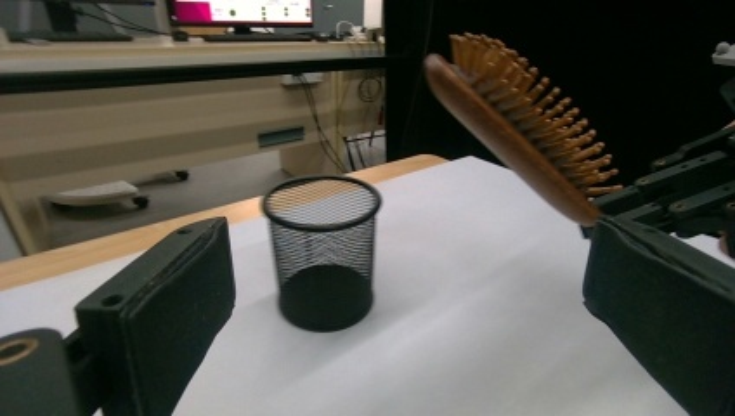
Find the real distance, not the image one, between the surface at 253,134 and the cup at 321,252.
134.9 cm

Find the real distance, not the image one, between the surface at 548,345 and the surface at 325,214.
20.2 cm

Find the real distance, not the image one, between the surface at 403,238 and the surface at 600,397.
22.8 cm

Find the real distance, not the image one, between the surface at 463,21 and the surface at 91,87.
125.1 cm

